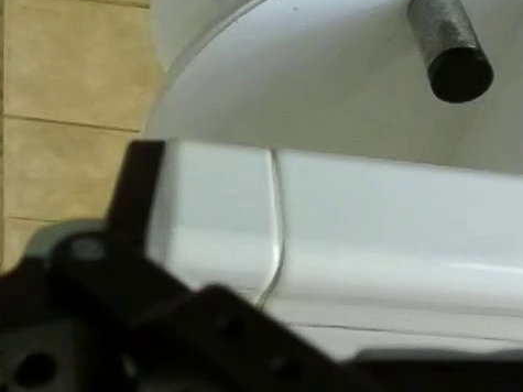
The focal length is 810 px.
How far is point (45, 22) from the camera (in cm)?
141.1
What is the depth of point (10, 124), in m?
1.582
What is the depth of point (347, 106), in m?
0.719
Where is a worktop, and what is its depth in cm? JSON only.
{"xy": [440, 228], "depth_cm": 37.4}
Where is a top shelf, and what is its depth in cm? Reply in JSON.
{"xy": [315, 58], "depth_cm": 68.1}
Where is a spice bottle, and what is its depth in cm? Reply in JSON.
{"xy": [447, 36], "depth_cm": 59.6}
